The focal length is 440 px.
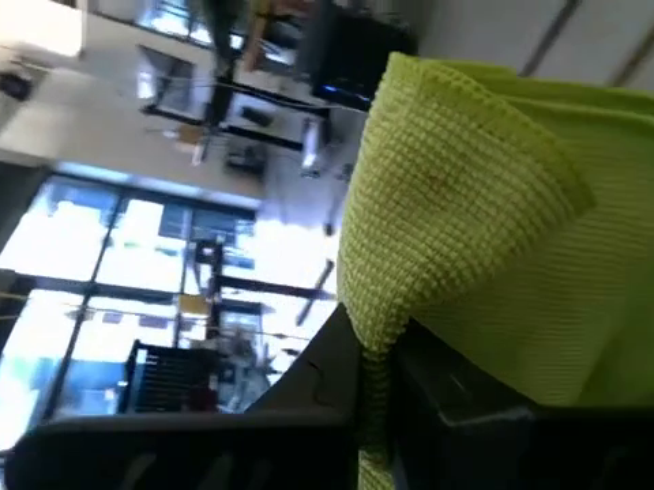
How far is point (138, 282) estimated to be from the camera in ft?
13.664

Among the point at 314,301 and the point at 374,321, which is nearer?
the point at 374,321

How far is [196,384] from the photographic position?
2333 mm

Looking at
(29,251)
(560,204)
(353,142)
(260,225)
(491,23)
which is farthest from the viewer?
(260,225)

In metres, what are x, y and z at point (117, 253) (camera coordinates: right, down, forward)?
(-2.005, 0.086, 4.250)

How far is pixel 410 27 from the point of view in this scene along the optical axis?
8.585 ft

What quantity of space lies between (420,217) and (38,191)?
16.722ft

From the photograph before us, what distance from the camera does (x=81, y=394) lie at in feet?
10.805

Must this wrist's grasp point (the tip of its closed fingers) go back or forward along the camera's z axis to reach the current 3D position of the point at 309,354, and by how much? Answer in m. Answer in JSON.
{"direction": "back", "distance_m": 0.033}

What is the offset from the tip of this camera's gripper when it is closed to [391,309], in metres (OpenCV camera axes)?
(0.002, -0.006, -0.021)

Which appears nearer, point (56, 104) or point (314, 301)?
point (314, 301)

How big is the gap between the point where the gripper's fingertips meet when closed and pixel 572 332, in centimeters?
6.5

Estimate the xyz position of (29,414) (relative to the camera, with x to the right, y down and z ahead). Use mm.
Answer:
(-2055, 1171, 3036)

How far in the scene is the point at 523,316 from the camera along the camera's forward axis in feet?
0.405

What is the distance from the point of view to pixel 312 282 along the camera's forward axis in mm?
3641

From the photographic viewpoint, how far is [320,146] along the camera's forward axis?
12.038ft

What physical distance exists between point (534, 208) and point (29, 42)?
596.5cm

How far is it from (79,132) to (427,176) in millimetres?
5448

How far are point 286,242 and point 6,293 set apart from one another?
2339 mm

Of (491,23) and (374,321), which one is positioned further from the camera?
(491,23)

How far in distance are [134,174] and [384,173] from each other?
5128mm

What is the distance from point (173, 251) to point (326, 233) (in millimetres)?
1893

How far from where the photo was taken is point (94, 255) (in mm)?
4115

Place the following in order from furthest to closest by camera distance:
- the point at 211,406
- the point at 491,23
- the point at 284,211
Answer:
1. the point at 284,211
2. the point at 211,406
3. the point at 491,23

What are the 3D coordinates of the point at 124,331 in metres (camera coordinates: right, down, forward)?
(-1.713, 0.734, 3.748)

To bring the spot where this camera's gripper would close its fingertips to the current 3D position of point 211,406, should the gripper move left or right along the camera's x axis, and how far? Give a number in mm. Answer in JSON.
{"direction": "left", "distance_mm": 610}

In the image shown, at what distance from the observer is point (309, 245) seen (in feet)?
12.507
